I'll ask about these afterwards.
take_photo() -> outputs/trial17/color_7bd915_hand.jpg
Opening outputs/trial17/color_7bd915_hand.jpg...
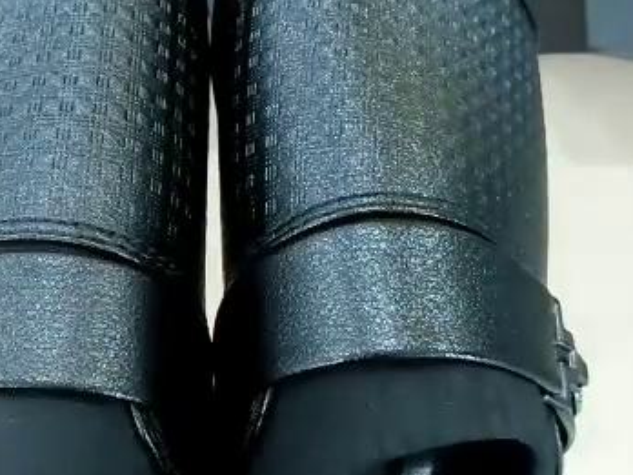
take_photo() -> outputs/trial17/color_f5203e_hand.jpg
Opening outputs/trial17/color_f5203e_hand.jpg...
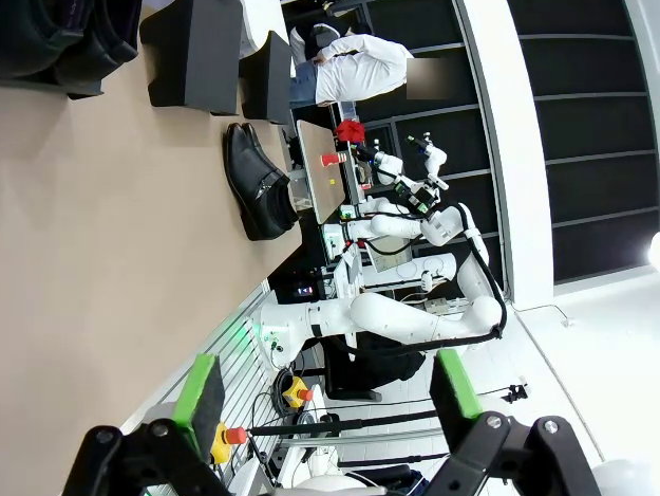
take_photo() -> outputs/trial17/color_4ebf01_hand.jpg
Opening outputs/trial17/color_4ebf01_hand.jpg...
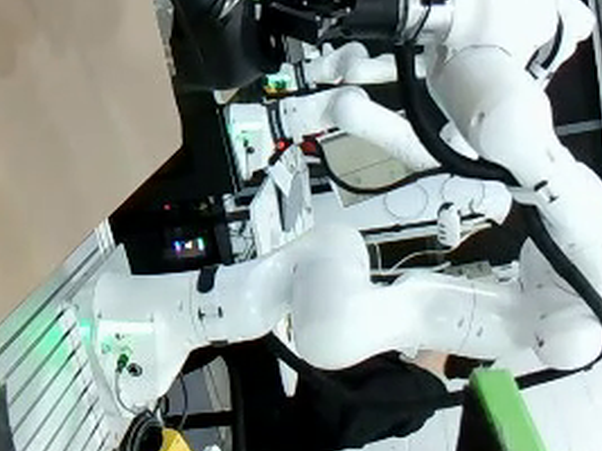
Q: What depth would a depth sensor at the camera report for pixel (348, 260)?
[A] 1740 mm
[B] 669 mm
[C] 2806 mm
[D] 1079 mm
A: D
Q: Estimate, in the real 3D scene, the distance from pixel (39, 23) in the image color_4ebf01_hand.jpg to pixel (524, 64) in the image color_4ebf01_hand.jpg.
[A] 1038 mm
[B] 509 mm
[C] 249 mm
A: B
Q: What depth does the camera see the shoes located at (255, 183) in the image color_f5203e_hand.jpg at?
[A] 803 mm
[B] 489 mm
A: A
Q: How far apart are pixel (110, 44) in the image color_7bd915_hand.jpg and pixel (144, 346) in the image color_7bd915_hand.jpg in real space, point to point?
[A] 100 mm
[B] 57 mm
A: B
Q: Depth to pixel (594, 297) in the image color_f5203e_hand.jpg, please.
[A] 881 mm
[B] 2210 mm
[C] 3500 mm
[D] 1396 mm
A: C
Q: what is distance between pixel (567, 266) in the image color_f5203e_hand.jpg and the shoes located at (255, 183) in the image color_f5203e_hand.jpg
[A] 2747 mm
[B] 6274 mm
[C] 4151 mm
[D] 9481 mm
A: C
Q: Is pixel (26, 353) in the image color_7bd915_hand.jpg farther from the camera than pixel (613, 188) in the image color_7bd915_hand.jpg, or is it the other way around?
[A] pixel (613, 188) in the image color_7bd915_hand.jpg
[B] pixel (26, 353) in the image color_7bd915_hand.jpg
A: A
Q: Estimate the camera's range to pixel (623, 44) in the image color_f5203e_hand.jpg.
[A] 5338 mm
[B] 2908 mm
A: B
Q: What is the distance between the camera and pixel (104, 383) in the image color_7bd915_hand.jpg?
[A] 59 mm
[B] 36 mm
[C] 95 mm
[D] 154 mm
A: C
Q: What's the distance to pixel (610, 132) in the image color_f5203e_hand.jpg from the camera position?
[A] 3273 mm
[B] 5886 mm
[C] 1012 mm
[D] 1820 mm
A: A
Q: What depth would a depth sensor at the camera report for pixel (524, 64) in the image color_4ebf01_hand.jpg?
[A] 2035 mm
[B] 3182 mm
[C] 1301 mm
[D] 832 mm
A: D
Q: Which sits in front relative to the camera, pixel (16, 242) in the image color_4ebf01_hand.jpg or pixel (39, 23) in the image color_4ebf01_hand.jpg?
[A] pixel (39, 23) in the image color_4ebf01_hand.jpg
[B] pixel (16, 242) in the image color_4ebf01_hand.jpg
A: B
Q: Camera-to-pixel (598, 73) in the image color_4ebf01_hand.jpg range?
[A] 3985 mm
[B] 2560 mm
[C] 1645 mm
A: A
